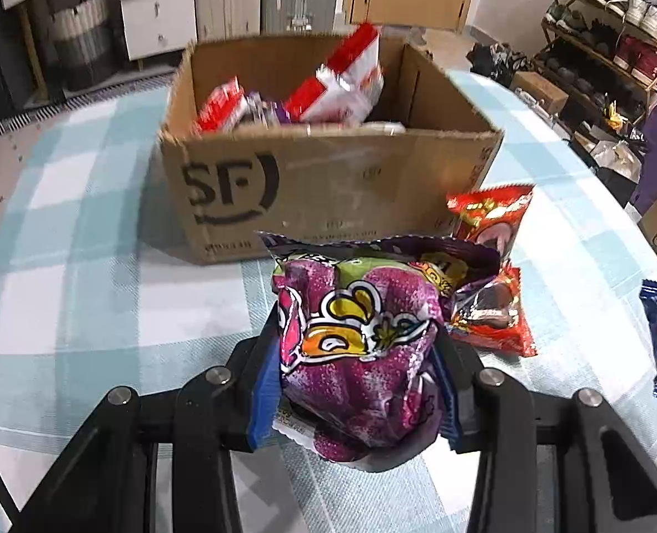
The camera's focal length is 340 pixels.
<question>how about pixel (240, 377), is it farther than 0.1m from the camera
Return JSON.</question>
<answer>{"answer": false}</answer>
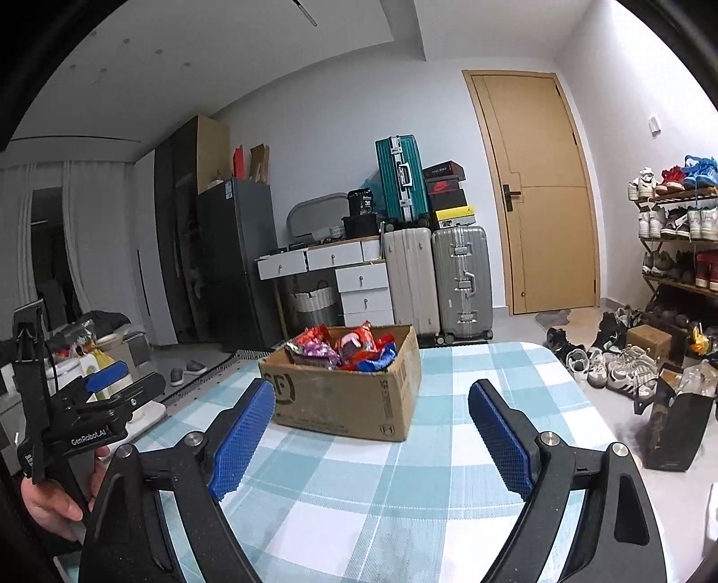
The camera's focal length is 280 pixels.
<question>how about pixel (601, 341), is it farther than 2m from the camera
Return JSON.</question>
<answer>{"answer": false}</answer>
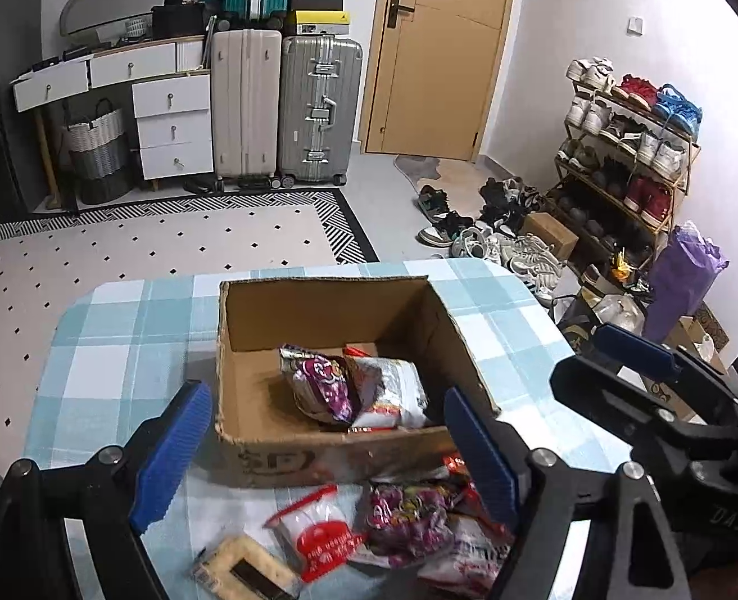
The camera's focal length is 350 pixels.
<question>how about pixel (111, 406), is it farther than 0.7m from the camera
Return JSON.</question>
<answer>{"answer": false}</answer>
